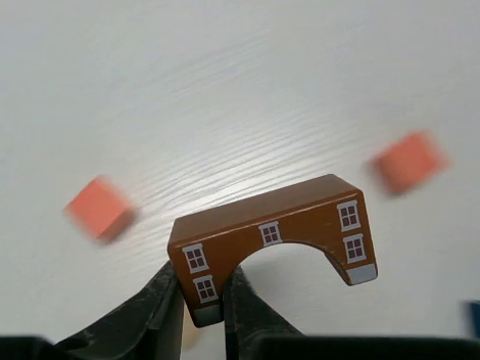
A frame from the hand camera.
- Horizontally in the photo, is the path from the orange cube at pixel 100,210 to the brown arch block at pixel 321,213 to the right or to the left?
= right
- Thinking about the brown arch block at pixel 321,213, would the orange cube at pixel 100,210 need to go farther away from the camera or closer to the camera to end up in the same spot?
= closer
- Is the orange cube at pixel 100,210 less than 60 millimetres wide from edge to edge?
= yes
